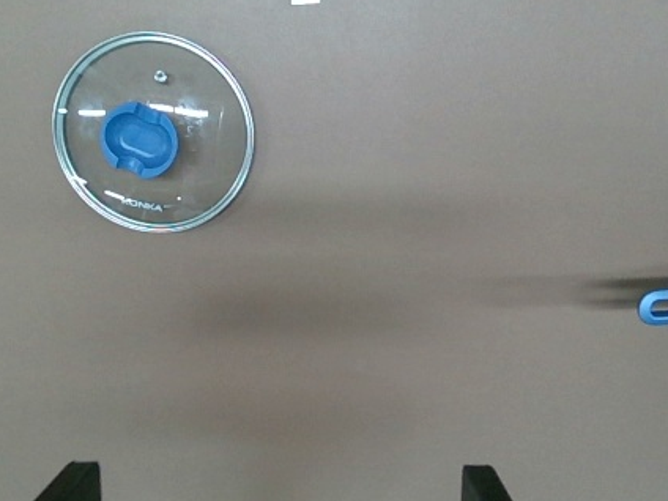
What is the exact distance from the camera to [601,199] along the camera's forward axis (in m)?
0.56

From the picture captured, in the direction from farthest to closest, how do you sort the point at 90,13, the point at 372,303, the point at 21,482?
the point at 21,482
the point at 372,303
the point at 90,13

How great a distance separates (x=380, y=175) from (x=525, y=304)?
0.19 meters

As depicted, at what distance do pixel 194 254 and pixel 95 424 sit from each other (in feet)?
0.67

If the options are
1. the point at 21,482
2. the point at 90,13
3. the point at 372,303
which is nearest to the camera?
the point at 90,13

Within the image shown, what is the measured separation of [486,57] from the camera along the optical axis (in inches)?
20.44

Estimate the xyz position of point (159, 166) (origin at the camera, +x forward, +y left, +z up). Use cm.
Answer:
(48.1, 13.8, 6.7)

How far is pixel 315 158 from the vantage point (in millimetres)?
536

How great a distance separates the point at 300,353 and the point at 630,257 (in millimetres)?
324

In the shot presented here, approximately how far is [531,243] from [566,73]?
153 millimetres

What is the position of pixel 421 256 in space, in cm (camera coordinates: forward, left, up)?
(56.5, -8.0, -0.5)

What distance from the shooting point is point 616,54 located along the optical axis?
1.716 feet

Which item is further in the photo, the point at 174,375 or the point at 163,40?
the point at 174,375

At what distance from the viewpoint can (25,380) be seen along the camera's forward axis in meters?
0.58

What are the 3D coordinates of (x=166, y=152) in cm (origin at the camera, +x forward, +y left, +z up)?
(47.9, 13.3, 7.8)

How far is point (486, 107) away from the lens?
0.53 metres

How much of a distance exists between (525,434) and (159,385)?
0.37 metres

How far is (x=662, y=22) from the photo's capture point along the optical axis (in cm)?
51.7

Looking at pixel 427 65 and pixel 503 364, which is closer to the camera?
pixel 427 65

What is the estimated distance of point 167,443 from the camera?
1.990 feet

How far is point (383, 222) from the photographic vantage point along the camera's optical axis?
55.5 cm

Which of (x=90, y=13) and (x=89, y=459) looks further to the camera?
(x=89, y=459)

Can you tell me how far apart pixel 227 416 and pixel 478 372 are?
24.9 centimetres
